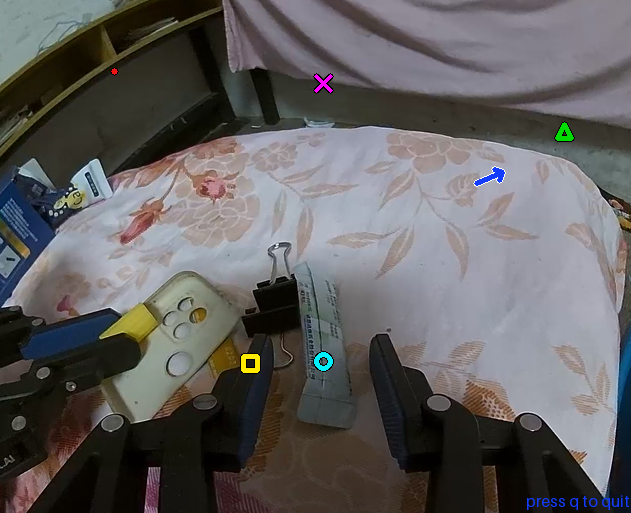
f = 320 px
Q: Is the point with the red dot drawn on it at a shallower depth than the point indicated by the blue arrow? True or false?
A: False.
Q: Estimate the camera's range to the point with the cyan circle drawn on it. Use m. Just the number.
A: 0.110
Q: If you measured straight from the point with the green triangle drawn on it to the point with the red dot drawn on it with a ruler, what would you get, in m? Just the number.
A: 1.301
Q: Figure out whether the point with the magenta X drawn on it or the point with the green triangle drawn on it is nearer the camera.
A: point with the green triangle drawn on it
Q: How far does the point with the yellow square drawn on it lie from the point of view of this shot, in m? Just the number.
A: 0.095
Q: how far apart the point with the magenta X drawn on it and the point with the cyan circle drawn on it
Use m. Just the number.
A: 1.133
